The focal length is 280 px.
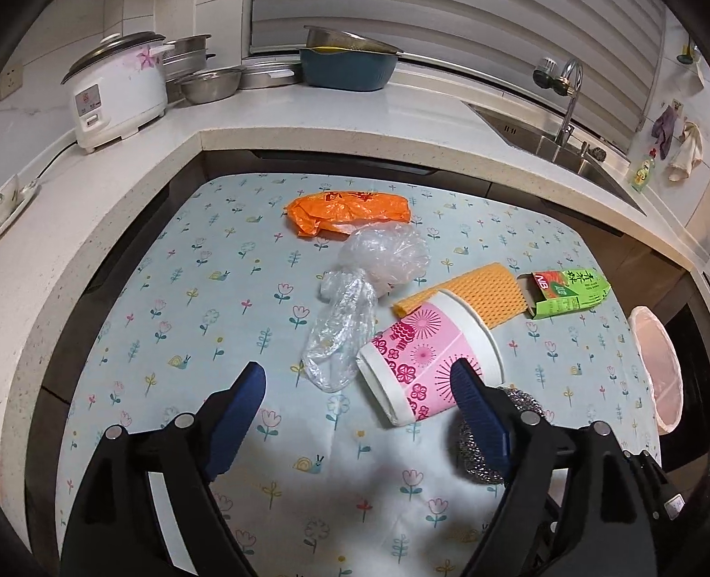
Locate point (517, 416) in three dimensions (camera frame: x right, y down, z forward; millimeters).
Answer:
(51, 41, 70)

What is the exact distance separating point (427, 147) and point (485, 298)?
254mm

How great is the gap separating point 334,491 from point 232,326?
0.159 m

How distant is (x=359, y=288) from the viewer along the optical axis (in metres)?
0.225

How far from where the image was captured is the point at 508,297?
252 mm

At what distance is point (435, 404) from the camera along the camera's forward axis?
0.170 metres

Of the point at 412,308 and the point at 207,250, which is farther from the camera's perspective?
the point at 207,250

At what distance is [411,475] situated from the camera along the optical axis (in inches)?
6.36

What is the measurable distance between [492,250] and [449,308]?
0.579 ft

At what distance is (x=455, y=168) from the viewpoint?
1.279ft

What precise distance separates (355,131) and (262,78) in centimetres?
43.5

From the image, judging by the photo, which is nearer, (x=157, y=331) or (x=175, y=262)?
(x=157, y=331)

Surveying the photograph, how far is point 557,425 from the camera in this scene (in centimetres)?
18.1

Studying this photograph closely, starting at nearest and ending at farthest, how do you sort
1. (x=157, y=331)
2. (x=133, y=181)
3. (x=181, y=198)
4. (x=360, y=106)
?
1. (x=157, y=331)
2. (x=133, y=181)
3. (x=181, y=198)
4. (x=360, y=106)

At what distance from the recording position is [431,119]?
46.6 centimetres

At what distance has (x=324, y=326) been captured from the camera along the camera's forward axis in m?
0.215

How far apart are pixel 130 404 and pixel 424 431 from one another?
0.245 metres

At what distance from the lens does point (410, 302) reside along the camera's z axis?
0.780 ft

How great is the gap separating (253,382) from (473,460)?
0.160m

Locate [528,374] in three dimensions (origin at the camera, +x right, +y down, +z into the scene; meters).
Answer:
(0.162, 0.081, 0.215)

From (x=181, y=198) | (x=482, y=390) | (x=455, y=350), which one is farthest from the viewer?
(x=181, y=198)

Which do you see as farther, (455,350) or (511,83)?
(511,83)

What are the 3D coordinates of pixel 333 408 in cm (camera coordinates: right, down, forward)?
(-1.6, 8.9, 19.2)
